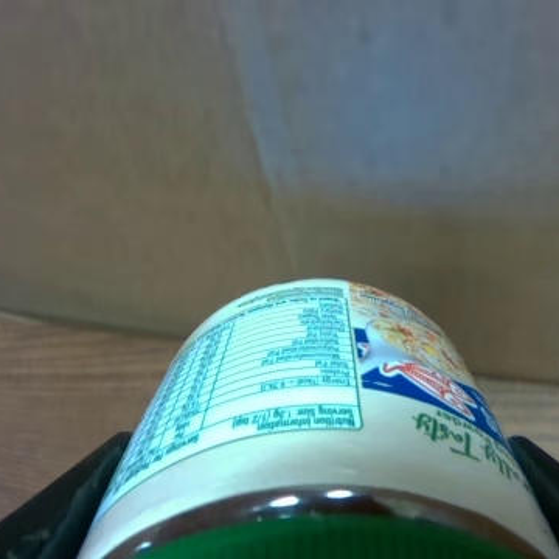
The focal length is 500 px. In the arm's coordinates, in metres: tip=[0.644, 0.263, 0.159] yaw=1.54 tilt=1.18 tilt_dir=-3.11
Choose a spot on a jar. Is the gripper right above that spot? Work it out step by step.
Jar: pixel (317, 444)
Spot straight below the gripper: (334, 461)
Offset right in the picture ≈ 0.002 m
Offset up in the picture ≈ -0.011 m, ignoring height (the point only appears above the landing spot because of the viewpoint)
Picture right, in the arm's axes = (cos(yaw), sin(yaw)) = (cos(1.54), sin(1.54)) = (0.031, 1.000)
Picture up, in the arm's axes = (-sin(yaw), cos(yaw)) = (-1.000, 0.031)
Move = offset right × picture right + offset up × picture up = 0.002 × (0.031, 1.000) + (-0.011) × (-1.000, 0.031) = (0.011, 0.002) m
Goal = tip + move = (0.644, 0.263) + (0.011, 0.002) = (0.655, 0.265) m
Distance to move = √(0.011² + 0.002²) = 0.011 m
Lined up (within 0.02 m)? 0.011 < 0.02, so yes
